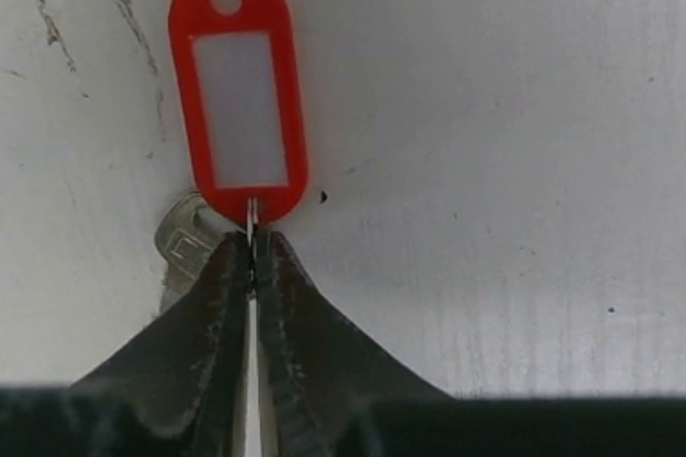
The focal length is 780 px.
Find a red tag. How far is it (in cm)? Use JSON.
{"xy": [228, 17], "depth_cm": 13.7}
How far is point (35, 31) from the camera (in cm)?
14.9
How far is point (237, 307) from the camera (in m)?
0.10
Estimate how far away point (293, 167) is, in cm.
14.4
